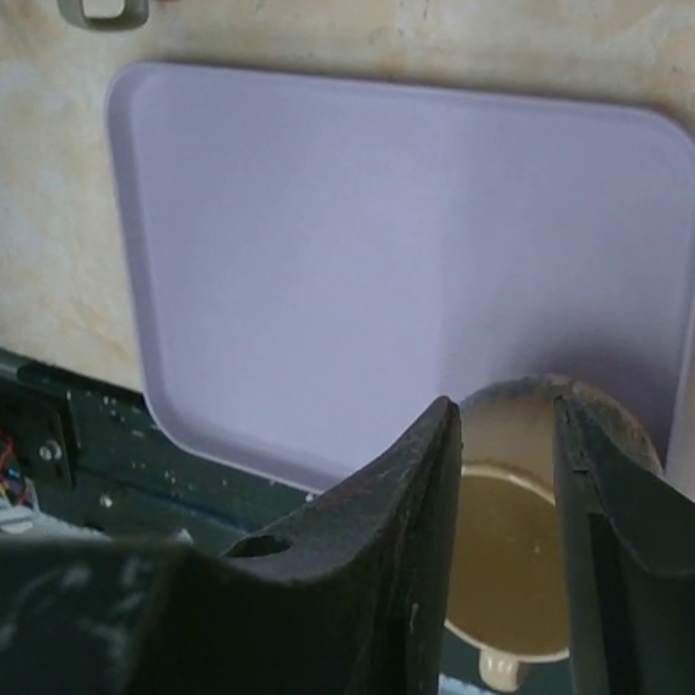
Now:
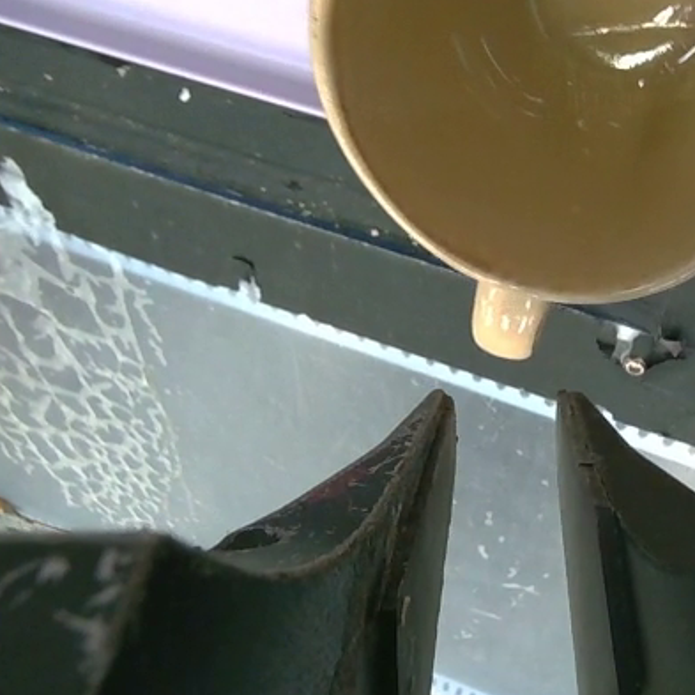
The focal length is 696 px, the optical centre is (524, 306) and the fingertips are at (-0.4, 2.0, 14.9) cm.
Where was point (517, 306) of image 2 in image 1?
[502, 658]
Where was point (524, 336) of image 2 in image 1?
[509, 676]
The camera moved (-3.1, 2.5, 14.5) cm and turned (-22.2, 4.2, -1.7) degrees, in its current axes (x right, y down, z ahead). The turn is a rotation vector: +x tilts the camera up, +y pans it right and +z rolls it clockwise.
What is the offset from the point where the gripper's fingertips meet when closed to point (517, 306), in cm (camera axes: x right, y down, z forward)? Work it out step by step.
Match in image 1: (502, 658)
Lens distortion: small
Corrected for the turn = (502, 658) rotated by (22.2, -4.2, 1.7) degrees = (449, 362)
Parallax in x = 449 − 517 = -68 px
Pixels from centre = 449 − 524 = -75 px
Depth = (focal length × move right − pixels from centre × move ahead) ÷ parallax = (696 × (-3.1) − (-75) × 14.5) ÷ (-68) = (-2157.6 − (-1087.5)) ÷ (-68) = -1070.1 ÷ (-68) = 15.7 cm
Right of the camera = (x − centre x) × depth ÷ focal length = (517 − 524) × 15.7 ÷ 696 = -0.2 cm
Down from the camera = (y − centre y) × depth ÷ focal length = (306 − 306) × 15.7 ÷ 696 = 0.0 cm
Offset = (right, down, depth) − fingertips = (-0.2, 0.0, 15.7) − (-0.4, 2.0, 14.9) = (0.2, -2.0, 0.8) cm
Between the fingers? no
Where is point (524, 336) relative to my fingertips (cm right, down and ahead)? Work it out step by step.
Match in image 1: (509, 676)
Lens distortion: small
Corrected for the turn = (509, 676) rotated by (22.2, -4.2, 1.7) degrees = (456, 376)
Parallax in x = 456 − 524 = -68 px
Pixels from centre = 456 − 524 = -68 px
Depth = (focal length × move right − pixels from centre × move ahead) ÷ parallax = (696 × (-3.1) − (-68) × 14.5) ÷ (-68) = (-2157.6 − (-986)) ÷ (-68) = -1171.6 ÷ (-68) = 17.2 cm
Right of the camera = (x − centre x) × depth ÷ focal length = (524 − 524) × 17.2 ÷ 696 = 0.0 cm
Down from the camera = (y − centre y) × depth ÷ focal length = (336 − 306) × 17.2 ÷ 696 = 0.7 cm
Offset = (right, down, depth) − fingertips = (0.0, 0.7, 17.2) − (-0.4, 2.0, 14.9) = (0.4, -1.3, 2.3) cm
Between the fingers? no
